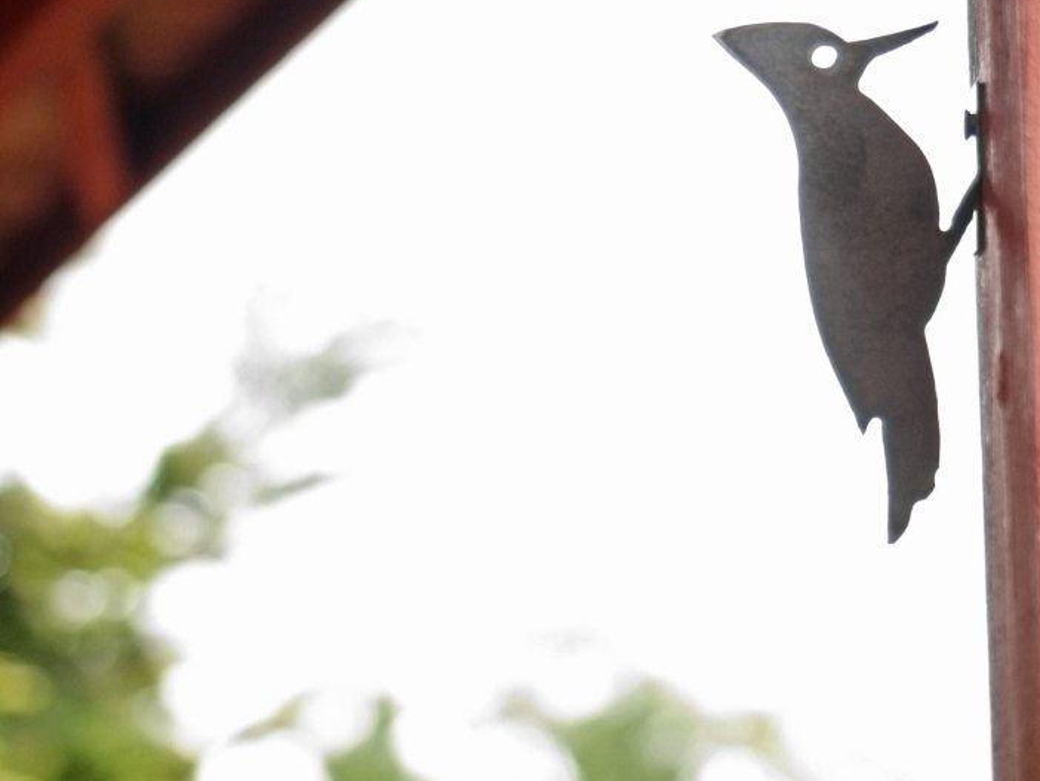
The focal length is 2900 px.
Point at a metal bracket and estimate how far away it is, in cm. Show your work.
Location: (980, 137)
Endpoints: (977, 85), (980, 254)
Size in the image = √((980 − 977)² + (254 − 85)²) = 169 px
True size ≈ 6.4 cm
Depth = focal length × true size / size in the image = 2900 × 6.4 / 169 = 109.8 cm
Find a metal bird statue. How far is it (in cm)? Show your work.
Location: (862, 236)
Endpoints: (809, 22), (926, 495)
Size in the image = √((926 − 809)² + (495 − 22)²) = 487 px
True size ≈ 18.8 cm
Depth = focal length × true size / size in the image = 2900 × 18.8 / 487 = 112.0 cm
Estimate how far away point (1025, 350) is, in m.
1.033
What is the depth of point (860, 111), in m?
1.145
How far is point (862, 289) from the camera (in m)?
1.120
